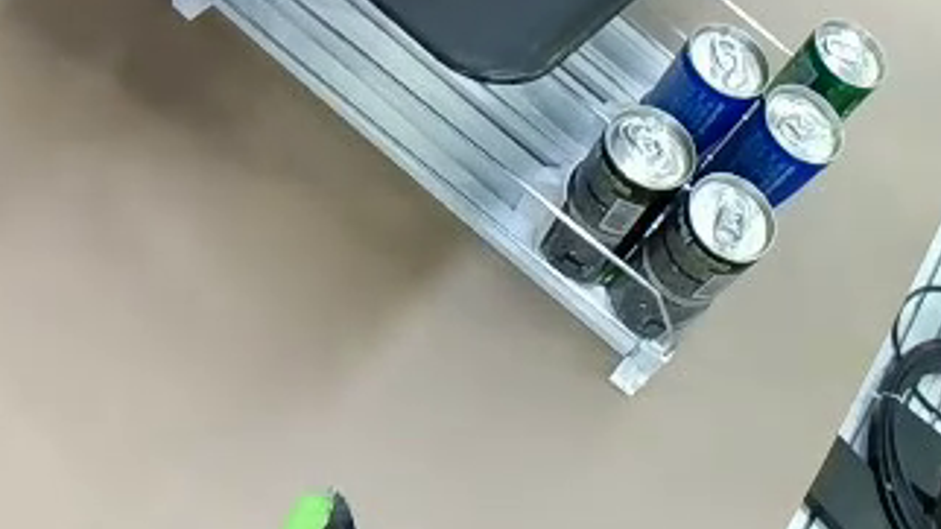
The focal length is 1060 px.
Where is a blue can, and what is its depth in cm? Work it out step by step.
Pixel: (787, 141)
Endpoints: (746, 117), (814, 177)
Size in the image = √((814 - 746)² + (177 - 117)²) = 91 px
Physical size ≈ 5.0 cm
Distance from the camera = focal length · physical size / size in the image = 1060 · 5.0 / 91 = 58.2 cm
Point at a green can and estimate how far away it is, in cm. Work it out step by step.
Pixel: (840, 62)
Endpoints: (802, 44), (867, 98)
Size in the image = √((867 - 802)² + (98 - 44)²) = 85 px
Physical size ≈ 5.1 cm
Distance from the camera = focal length · physical size / size in the image = 1060 · 5.1 / 85 = 63.6 cm
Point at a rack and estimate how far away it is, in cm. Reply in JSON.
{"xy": [495, 150], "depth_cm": 66.3}
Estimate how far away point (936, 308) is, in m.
0.943
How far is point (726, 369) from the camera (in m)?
0.654
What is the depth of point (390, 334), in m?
0.587
